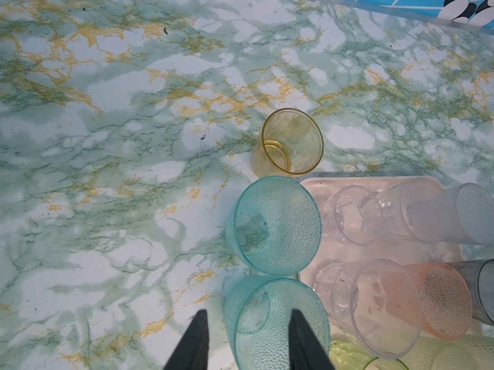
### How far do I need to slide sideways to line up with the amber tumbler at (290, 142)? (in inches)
right: 2.5

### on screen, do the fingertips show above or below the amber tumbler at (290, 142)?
below

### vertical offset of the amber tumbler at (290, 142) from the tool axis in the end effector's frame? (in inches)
down: 1.2

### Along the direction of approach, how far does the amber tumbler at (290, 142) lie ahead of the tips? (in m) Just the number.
0.277

